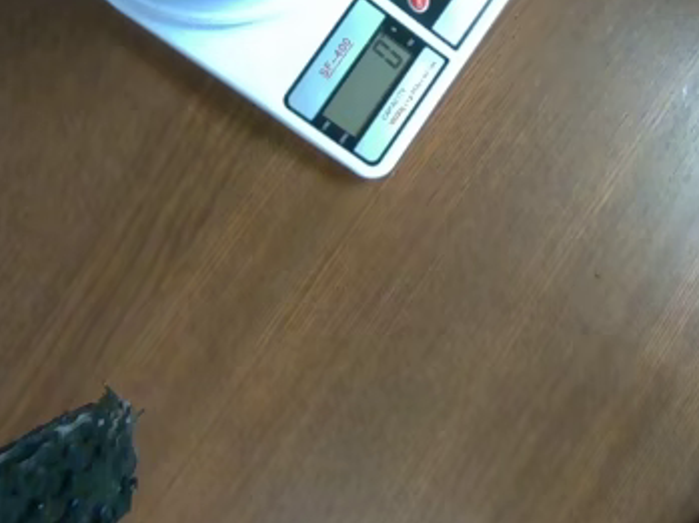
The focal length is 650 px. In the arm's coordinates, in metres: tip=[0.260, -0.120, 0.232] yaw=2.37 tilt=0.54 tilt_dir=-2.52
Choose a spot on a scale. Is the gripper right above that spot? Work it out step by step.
Scale: at (339, 33)
Going straight down, the gripper lands at: (393, 314)
Error right in the picture: about -0.029 m
Error up in the picture: about 0.139 m
Picture right, in the arm's axes = (cos(yaw), sin(yaw)) = (cos(2.37), sin(2.37)) = (-0.717, 0.697)
Picture up, in the arm's axes = (-sin(yaw), cos(yaw)) = (-0.697, -0.717)
Move = error right * picture right + error up * picture up = -0.029 * (-0.717, 0.697) + 0.139 * (-0.697, -0.717) = (-0.076, -0.120) m
New position = tip + move = (0.260, -0.120) + (-0.076, -0.120) = (0.184, -0.240) m
Length of the move = sqrt((-0.076)^2 + (-0.120)^2) = 0.142 m
Lined up (within 0.02 m)? 0.142 >= 0.02, so no
